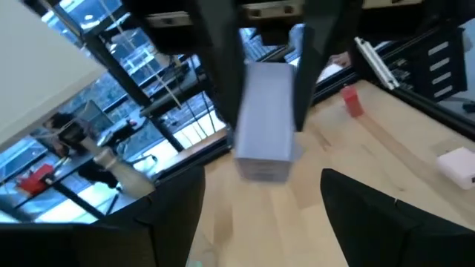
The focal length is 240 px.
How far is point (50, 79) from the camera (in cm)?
37.4
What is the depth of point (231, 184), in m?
0.603
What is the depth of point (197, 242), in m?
0.511
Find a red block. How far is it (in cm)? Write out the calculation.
Position in the image: (349, 92)
Edges: (346, 87), (358, 116)
Span in pixels = √((358 − 346)² + (116 − 87)²) = 31 px
True span ≈ 7.0 cm
Depth = focal length × true span / span in pixels = 240 × 7.0 / 31 = 54.2 cm
